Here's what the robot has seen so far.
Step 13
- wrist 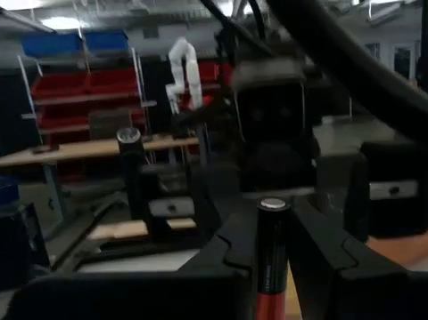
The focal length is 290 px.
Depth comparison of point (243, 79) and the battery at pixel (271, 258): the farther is point (243, 79).
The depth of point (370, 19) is 4.83 m.
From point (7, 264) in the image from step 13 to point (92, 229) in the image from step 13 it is 0.87 m.
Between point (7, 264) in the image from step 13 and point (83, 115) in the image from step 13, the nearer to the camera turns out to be point (7, 264) in the image from step 13.
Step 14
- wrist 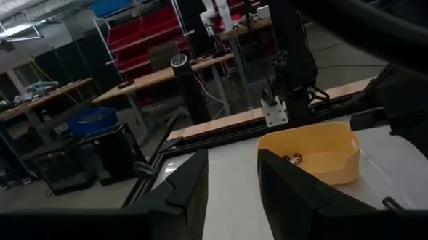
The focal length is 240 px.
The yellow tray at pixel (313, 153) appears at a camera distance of 0.43 m.
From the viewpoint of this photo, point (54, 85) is 3.61 m away.
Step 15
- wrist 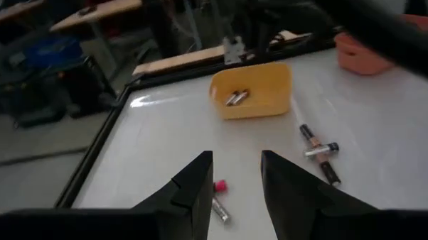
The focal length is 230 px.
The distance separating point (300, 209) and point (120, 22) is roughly 3.58 m.
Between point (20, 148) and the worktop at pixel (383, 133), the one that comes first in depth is the worktop at pixel (383, 133).
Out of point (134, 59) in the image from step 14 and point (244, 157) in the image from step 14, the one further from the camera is point (134, 59) in the image from step 14.
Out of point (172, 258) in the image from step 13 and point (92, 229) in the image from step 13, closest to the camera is point (172, 258) in the image from step 13.
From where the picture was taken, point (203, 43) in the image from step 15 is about 3.01 m away.
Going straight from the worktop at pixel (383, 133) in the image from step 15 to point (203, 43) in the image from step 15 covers 2.89 m.
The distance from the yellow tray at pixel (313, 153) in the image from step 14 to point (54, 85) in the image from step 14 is 4.21 m.
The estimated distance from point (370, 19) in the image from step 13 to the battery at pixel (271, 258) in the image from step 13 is 6.04 m.
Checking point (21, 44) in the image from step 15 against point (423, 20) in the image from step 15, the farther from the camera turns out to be point (21, 44) in the image from step 15.
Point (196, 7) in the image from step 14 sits 3.42 m from the camera.
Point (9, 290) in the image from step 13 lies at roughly 2.12 m from the camera.
